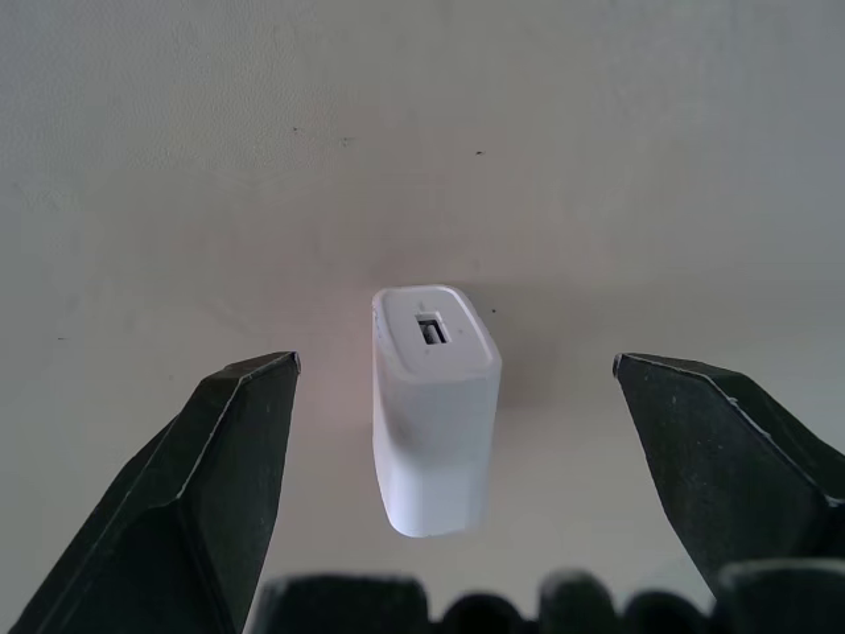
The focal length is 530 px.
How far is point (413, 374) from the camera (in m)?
0.095
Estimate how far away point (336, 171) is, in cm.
11.7
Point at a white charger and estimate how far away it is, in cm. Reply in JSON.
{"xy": [436, 355], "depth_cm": 10.0}
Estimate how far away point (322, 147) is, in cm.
11.4
